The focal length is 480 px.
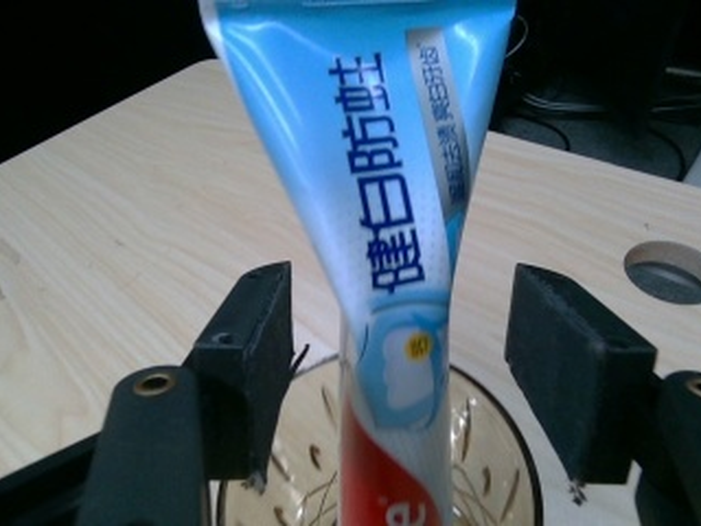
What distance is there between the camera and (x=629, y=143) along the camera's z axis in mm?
1377

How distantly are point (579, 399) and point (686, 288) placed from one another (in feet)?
0.847

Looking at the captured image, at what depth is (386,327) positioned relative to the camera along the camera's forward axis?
0.089 meters

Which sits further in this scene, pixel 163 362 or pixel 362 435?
pixel 163 362

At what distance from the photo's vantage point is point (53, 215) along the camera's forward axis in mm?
396

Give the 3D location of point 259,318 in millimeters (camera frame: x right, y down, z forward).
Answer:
(-15, 9, 79)

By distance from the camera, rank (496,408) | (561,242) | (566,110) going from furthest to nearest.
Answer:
1. (566,110)
2. (561,242)
3. (496,408)

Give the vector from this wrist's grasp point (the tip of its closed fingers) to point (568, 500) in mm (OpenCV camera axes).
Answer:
(81, 92, 83)

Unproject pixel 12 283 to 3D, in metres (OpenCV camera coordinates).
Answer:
(-0.244, 0.015, 0.344)

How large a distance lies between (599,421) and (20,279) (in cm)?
38.9

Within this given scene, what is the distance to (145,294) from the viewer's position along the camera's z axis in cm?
31.4

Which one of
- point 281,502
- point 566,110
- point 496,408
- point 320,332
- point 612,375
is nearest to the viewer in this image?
point 612,375

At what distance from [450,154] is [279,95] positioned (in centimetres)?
3.7

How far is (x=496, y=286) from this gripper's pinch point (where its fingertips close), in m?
0.182

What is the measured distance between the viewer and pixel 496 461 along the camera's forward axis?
0.417 ft

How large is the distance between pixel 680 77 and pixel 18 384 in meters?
1.924

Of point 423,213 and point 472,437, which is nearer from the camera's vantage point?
point 423,213

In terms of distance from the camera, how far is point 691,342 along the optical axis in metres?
0.236

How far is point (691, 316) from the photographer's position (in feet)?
0.808

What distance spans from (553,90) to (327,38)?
1.750 meters

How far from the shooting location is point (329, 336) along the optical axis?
26.8cm

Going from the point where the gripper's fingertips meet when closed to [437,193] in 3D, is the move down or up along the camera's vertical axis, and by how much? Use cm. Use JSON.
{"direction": "up", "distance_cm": 2.0}

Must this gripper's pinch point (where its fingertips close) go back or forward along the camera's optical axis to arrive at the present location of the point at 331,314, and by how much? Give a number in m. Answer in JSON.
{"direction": "forward", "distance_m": 0.167}

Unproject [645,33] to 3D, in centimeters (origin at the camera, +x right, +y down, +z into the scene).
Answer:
(73.3, -56.9, 116.7)

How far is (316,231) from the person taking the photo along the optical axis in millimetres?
88

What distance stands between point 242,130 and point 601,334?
0.424 m

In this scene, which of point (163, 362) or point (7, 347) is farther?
point (7, 347)
